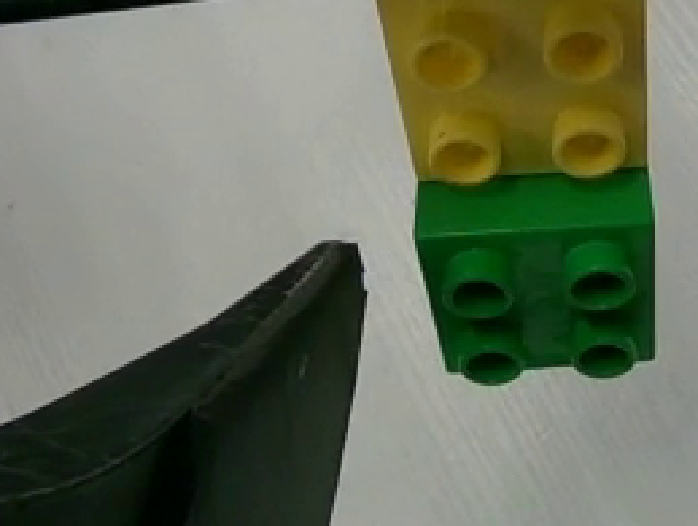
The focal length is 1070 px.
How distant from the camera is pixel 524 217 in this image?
131mm

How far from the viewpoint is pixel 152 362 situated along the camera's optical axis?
0.106 meters

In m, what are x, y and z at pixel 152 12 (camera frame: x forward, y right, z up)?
(0.352, -0.063, 0.082)

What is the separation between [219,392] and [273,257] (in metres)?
0.229

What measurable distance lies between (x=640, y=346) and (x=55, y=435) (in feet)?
0.271

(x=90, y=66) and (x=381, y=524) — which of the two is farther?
(x=90, y=66)

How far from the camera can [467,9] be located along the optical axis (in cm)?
11.7

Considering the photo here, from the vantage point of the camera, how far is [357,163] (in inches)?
12.20

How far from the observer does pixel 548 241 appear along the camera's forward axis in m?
0.131

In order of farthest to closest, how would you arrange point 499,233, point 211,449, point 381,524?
1. point 381,524
2. point 499,233
3. point 211,449

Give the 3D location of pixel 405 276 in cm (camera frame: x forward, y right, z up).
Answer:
(30.1, 1.6, -0.3)

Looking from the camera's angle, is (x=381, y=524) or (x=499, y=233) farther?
(x=381, y=524)

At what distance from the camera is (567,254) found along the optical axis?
0.132 metres

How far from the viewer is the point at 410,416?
0.300 m

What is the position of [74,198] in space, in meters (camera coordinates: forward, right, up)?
(0.368, -0.088, 0.022)

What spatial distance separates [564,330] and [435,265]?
0.021 meters

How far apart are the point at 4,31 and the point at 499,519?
0.788 feet

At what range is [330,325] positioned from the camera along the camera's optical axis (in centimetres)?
13.6

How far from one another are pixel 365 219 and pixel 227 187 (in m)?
0.050

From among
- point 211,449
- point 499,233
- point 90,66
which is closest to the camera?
point 211,449

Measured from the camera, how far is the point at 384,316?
11.99 inches

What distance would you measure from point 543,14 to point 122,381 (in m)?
0.058

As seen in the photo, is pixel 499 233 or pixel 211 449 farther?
pixel 499 233
